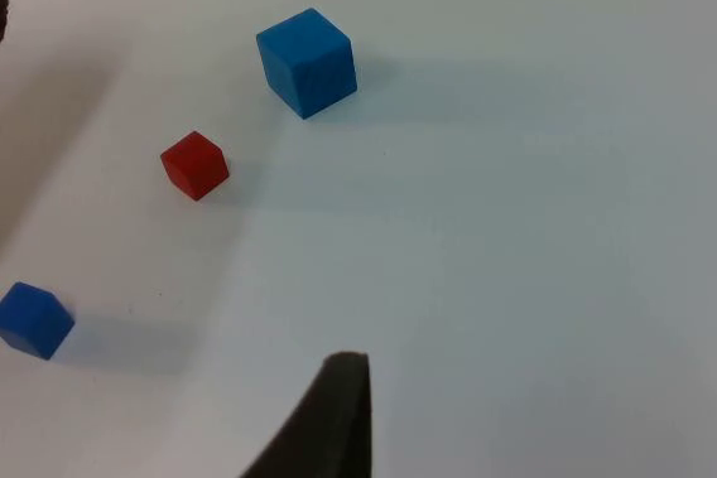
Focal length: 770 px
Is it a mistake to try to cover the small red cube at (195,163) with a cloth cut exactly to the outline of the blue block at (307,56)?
no

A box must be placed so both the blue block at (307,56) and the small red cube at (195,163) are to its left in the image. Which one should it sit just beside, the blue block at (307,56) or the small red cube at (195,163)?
the blue block

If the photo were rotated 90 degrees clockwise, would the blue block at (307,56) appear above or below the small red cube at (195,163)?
below

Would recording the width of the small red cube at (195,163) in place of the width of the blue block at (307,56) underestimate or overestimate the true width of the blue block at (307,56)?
underestimate

